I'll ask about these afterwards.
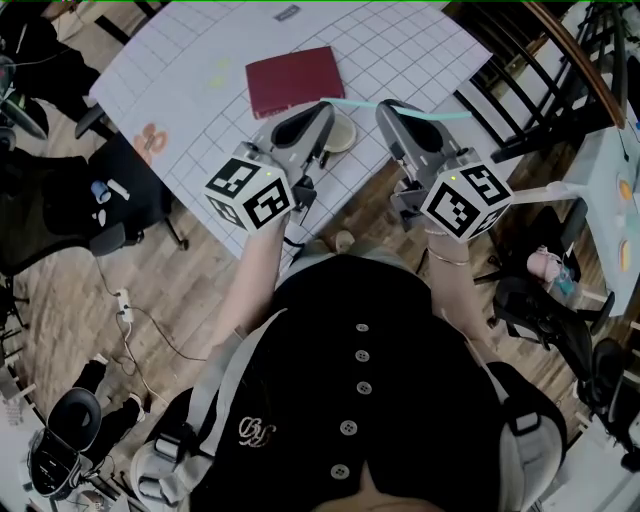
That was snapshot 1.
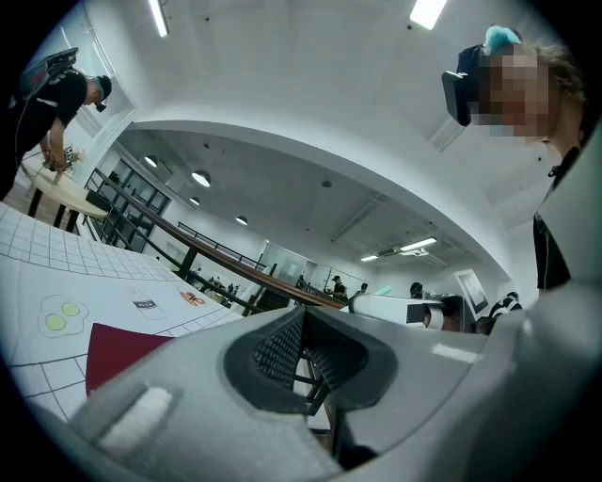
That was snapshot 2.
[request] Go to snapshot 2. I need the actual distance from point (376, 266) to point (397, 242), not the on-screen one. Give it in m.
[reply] 1.6
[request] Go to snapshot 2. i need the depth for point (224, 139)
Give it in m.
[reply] 2.8
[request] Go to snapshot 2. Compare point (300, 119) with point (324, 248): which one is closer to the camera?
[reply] point (300, 119)
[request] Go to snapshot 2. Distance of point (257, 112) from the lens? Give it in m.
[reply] 1.3
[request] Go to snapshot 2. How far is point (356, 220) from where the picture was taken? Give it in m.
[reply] 4.1
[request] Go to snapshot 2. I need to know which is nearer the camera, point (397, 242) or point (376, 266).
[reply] point (397, 242)
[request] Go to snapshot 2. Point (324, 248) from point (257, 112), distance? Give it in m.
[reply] 4.7
